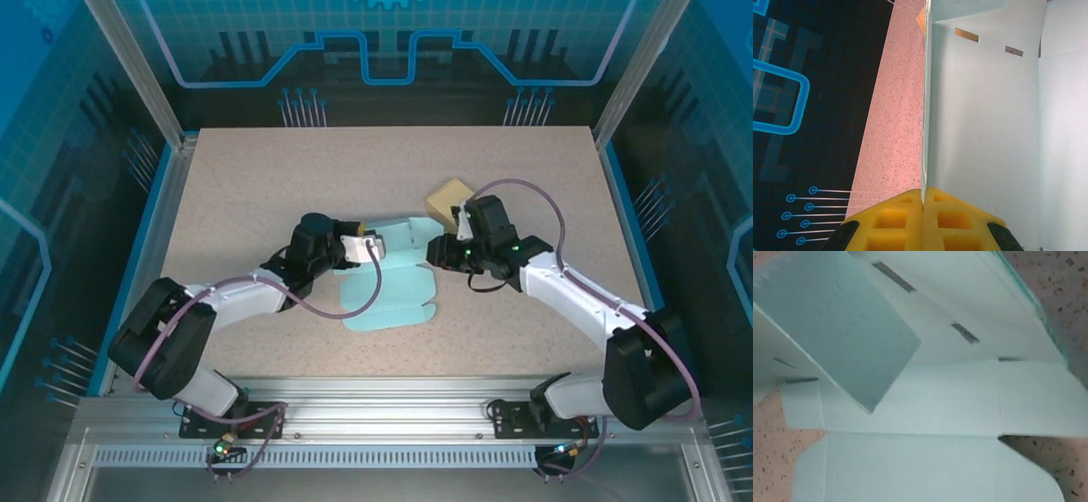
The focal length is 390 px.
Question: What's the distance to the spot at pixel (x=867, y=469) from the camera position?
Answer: 25.7 cm.

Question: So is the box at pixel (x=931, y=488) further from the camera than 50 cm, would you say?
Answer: Nope.

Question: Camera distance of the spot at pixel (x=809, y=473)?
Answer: 29.3 cm.

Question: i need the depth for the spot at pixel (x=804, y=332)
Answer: 11.7 cm.

